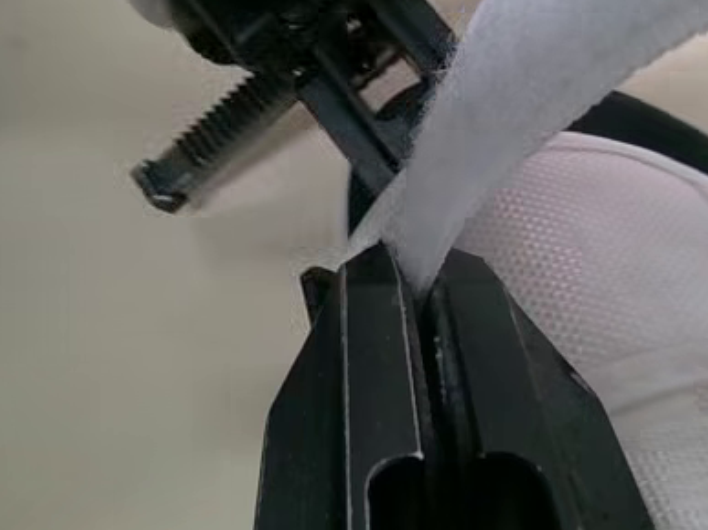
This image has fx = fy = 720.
closer: the point at (229, 271) or the white strap at (639, 17):
The white strap at (639, 17).
nearer item, the point at (527, 289) vs the point at (344, 125):
The point at (527, 289).
the point at (456, 74) camera range:
7.2cm.
the point at (332, 243) camera range:
16.7cm.
distance from camera to the point at (505, 410):
6.7cm.
depth at the point at (555, 28):
6.3cm.
